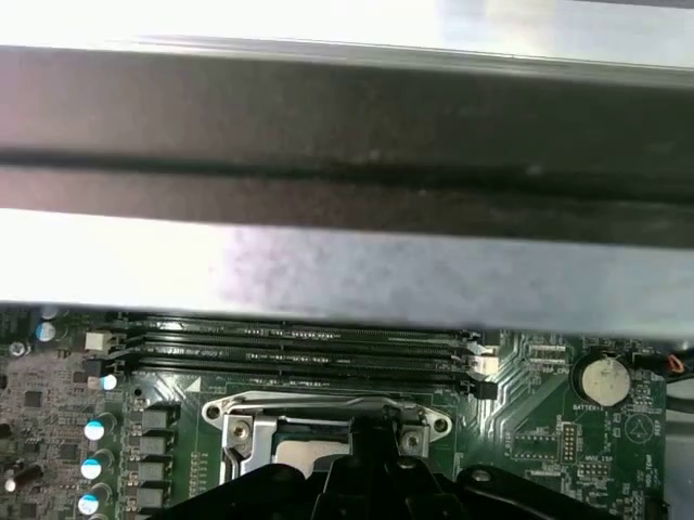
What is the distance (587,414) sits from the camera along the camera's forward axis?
7.14 inches

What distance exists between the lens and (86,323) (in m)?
0.178

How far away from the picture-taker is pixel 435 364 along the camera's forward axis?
17.8cm

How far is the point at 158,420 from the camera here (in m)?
0.171

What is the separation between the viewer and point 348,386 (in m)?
0.178

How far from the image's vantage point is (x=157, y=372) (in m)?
0.178

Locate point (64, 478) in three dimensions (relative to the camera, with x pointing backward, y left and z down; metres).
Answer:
(-0.176, 0.117, 0.088)

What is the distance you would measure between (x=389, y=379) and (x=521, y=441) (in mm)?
62

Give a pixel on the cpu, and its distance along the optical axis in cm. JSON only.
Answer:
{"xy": [308, 442], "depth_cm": 17.1}

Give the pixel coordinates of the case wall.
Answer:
(347, 260)

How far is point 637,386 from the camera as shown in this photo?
0.182m

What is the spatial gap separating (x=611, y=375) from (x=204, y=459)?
172 millimetres

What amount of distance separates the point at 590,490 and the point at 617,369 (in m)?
0.053

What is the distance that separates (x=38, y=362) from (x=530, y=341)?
0.208 metres

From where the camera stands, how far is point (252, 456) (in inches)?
6.75

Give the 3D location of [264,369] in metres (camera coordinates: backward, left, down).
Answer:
(-0.178, 0.034, 0.043)
